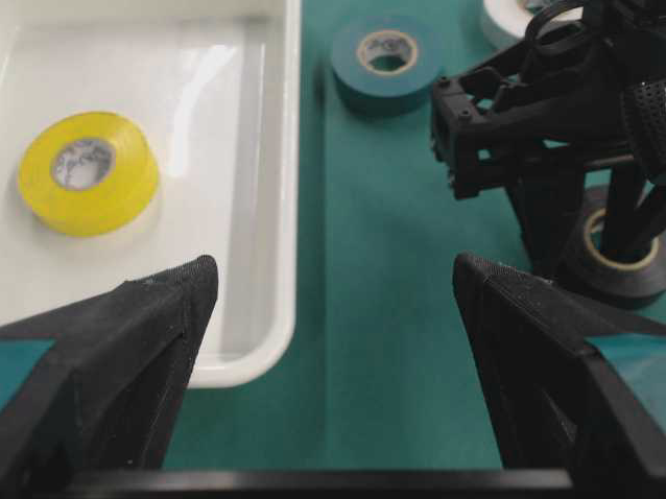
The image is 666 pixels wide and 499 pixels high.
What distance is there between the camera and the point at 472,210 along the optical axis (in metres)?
0.376

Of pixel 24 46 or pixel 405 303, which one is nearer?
pixel 405 303

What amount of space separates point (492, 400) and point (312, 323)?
21.3cm

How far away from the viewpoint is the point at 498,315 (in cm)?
13.0

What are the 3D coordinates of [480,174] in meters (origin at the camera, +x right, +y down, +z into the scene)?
(0.064, -0.032, 0.287)

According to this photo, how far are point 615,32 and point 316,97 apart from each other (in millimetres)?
214

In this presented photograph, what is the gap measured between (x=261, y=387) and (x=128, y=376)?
0.731ft

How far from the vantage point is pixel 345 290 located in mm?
355

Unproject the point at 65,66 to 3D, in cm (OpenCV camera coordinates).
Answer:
(-17.8, -12.2, 43.7)

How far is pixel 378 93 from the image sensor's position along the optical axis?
1.300 ft

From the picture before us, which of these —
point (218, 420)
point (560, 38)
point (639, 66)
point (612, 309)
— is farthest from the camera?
point (218, 420)

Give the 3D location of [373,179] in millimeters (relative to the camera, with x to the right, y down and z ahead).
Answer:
(23, -41, 388)

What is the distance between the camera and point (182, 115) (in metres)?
0.414

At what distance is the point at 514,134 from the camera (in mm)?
267

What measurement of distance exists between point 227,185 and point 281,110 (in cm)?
5.6

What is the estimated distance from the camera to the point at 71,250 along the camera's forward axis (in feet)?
1.213

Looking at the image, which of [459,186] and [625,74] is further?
[459,186]

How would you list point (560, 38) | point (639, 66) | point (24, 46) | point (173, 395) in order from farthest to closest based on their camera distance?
point (24, 46), point (560, 38), point (639, 66), point (173, 395)

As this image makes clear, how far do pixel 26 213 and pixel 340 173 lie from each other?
184 mm

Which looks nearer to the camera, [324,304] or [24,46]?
[324,304]

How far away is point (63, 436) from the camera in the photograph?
0.298 ft

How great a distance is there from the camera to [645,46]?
22.9cm

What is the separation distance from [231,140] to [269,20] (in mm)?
99
